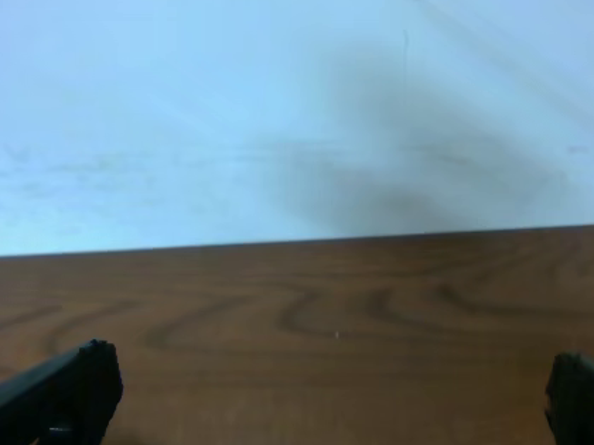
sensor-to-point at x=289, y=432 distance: 415 mm
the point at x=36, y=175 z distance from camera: 416 mm
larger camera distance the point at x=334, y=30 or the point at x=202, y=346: the point at x=202, y=346
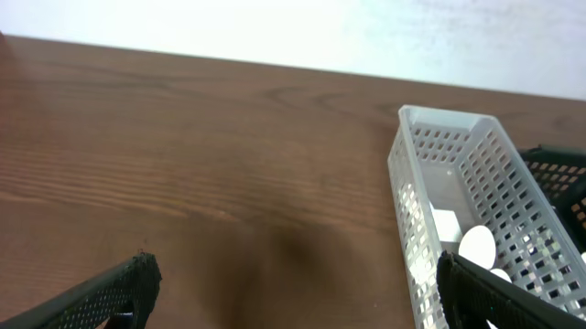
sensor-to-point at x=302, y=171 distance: 404 mm
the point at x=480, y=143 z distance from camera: 385 mm
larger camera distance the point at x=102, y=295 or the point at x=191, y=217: the point at x=191, y=217
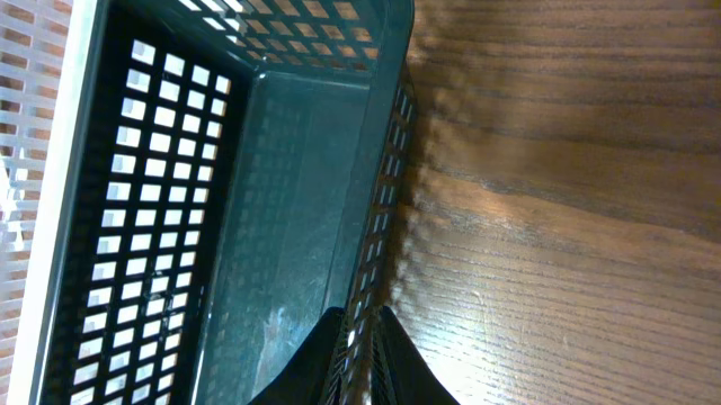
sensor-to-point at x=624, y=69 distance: 154 mm
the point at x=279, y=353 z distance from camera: 211 mm
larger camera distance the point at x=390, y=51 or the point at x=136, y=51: the point at x=136, y=51
